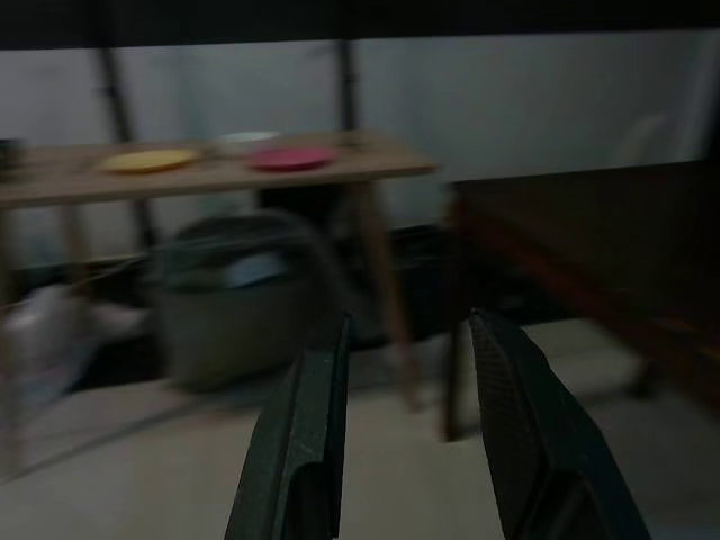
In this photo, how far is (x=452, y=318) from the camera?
0.968 m

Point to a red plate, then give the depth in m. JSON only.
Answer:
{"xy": [289, 160], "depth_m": 0.991}

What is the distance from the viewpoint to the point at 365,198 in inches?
41.23

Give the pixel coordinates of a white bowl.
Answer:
[249, 143]

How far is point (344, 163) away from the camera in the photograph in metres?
1.000

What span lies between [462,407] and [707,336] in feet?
2.742

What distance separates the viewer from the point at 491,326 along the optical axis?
3.84 inches

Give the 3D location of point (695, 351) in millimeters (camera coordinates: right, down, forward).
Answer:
(311, 78, 420)

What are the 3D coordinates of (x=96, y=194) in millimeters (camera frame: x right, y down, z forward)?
(-513, -142, 890)

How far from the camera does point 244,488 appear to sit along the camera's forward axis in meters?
0.068

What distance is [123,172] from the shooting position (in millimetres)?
981

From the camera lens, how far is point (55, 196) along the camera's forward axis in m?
0.874

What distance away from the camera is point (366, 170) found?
0.963 metres
